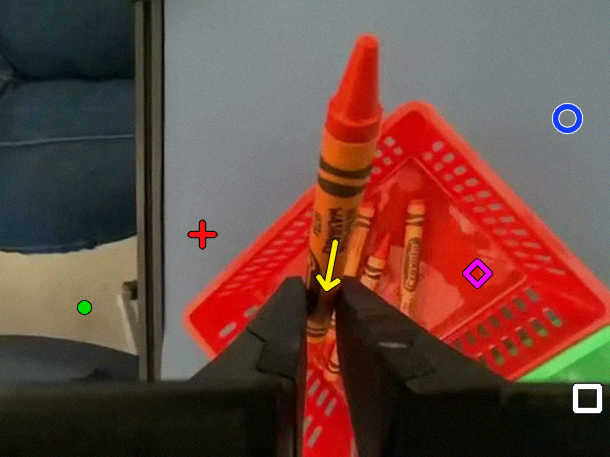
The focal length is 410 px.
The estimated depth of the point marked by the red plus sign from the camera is 10 inches.
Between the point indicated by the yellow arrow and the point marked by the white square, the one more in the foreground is the point marked by the white square.
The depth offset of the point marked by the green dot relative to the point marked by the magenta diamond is 42 inches.
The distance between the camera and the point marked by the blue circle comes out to 8 inches.
